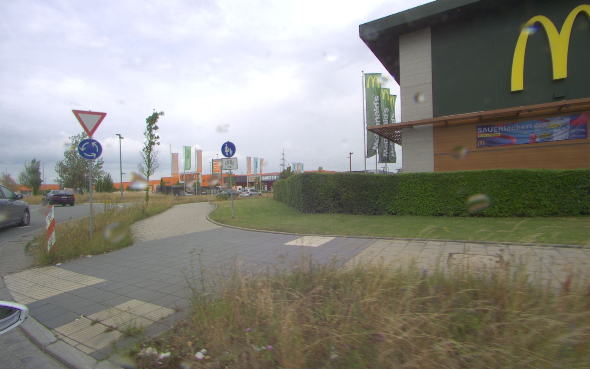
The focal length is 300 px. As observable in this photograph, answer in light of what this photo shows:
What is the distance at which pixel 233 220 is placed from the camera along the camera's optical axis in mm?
11190

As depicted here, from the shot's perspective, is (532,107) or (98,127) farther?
(532,107)

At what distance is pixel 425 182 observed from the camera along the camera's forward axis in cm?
1011

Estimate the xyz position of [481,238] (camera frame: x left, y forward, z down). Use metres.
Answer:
(-4.00, 6.47, 0.99)

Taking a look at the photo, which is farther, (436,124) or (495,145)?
(436,124)

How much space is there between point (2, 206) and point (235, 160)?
275 inches

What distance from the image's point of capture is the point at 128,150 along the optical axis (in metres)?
9.26

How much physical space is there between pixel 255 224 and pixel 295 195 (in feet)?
18.0

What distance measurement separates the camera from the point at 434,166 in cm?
1547

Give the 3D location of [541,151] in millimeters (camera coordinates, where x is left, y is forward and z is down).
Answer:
(-10796, 13204, -1611)

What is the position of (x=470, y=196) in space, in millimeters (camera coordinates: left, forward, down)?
(-5470, 9455, 198)

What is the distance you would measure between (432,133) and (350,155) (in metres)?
27.8

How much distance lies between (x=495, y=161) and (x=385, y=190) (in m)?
6.99

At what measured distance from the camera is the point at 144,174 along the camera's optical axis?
1915 cm

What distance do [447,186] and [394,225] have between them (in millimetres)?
2530

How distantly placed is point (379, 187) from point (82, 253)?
9.03 metres

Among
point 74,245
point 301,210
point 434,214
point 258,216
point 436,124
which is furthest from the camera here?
point 436,124

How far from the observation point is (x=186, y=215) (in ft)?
46.3

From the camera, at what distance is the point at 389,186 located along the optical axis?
10857 millimetres

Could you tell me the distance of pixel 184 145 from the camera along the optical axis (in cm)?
5752

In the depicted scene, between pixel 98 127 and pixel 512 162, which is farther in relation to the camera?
pixel 512 162

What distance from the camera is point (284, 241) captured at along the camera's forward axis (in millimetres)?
7439

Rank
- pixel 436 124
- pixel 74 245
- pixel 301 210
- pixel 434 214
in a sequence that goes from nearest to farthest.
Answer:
1. pixel 74 245
2. pixel 434 214
3. pixel 301 210
4. pixel 436 124
